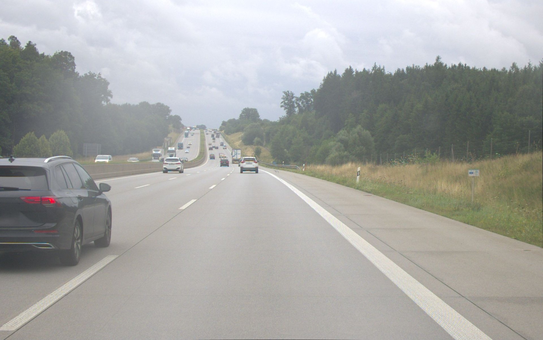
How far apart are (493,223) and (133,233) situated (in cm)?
781

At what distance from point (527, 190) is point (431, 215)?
31.4 ft

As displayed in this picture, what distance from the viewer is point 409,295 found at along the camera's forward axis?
34.9 ft

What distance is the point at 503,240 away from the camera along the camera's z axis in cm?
1747

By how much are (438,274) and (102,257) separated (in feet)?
16.3

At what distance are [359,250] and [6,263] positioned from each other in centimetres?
691

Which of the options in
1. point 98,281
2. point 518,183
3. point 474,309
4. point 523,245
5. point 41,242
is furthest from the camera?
point 518,183

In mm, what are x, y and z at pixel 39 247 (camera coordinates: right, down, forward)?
(-2522, 877, 10620)

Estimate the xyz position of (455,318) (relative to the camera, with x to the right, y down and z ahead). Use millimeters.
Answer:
(1770, 1432, 9227)

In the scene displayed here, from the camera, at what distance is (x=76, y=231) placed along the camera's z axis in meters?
12.4

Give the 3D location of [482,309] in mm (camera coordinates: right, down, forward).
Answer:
(2146, 1428, 9776)

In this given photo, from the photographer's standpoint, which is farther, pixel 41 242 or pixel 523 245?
pixel 523 245

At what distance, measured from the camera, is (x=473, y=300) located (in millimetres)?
10250

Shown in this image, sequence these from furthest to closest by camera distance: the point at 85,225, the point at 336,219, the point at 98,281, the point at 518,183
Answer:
the point at 518,183
the point at 336,219
the point at 85,225
the point at 98,281

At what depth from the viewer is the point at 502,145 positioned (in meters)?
47.9

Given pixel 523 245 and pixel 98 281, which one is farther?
pixel 523 245

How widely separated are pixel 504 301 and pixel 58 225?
5.08m

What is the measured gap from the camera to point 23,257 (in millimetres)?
10214

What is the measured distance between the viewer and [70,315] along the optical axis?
908 cm

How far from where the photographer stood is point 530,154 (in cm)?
4246

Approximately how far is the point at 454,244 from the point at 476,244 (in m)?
0.37

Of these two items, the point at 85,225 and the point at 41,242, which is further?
the point at 85,225

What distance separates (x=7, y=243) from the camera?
1005cm
